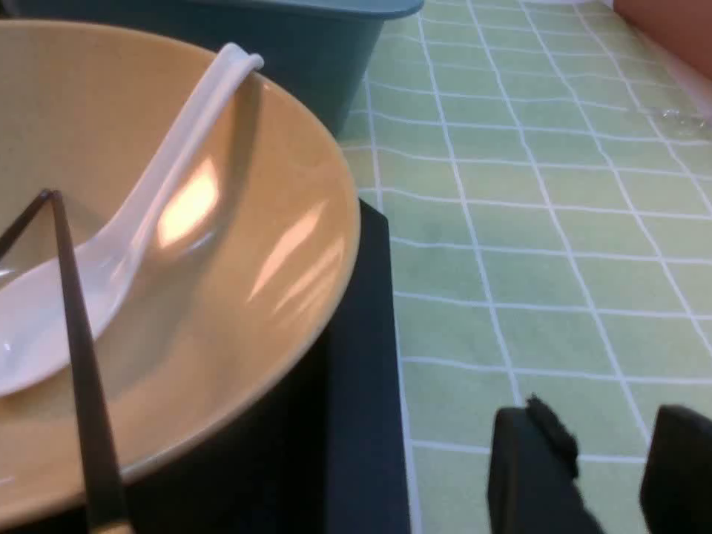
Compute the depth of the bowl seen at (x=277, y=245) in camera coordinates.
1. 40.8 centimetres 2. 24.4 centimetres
2
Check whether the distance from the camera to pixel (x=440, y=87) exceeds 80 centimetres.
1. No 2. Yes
1
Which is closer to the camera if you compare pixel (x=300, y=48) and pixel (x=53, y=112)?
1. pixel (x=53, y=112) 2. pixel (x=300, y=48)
1
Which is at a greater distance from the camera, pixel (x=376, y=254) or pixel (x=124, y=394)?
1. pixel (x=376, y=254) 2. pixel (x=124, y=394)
1
